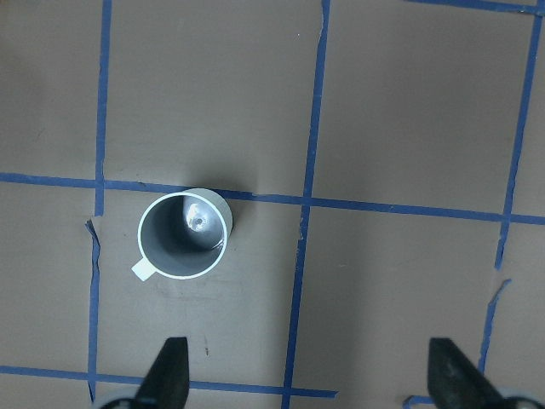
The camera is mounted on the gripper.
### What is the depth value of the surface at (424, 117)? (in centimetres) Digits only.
46

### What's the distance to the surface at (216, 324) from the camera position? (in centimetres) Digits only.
48

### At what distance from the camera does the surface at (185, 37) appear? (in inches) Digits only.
17

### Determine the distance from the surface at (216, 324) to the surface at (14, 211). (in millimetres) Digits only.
271

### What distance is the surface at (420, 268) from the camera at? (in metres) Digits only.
0.48

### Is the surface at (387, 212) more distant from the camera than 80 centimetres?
No.

